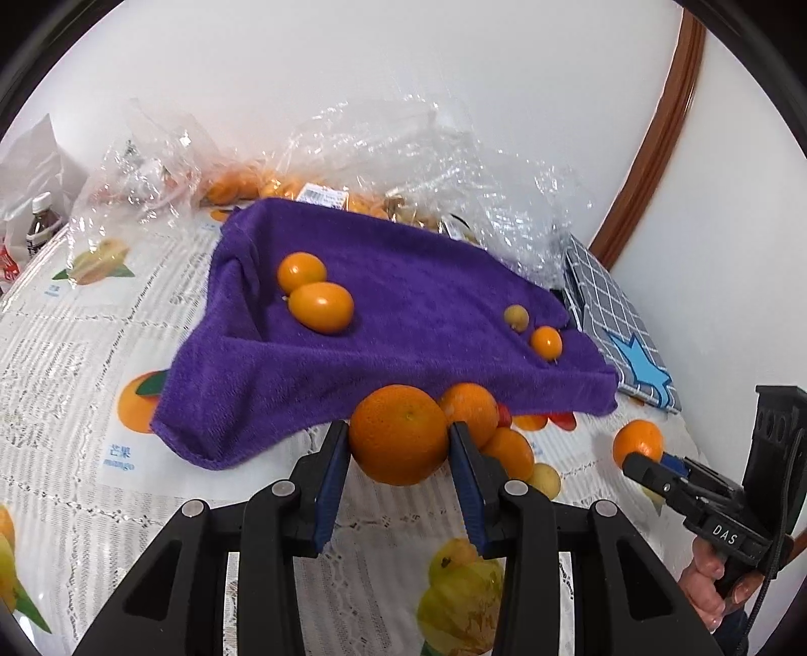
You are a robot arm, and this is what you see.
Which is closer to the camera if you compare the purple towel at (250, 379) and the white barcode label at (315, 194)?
the purple towel

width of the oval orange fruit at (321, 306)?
4.2cm

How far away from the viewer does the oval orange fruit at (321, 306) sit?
18.4cm

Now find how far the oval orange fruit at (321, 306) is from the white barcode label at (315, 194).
22.6cm

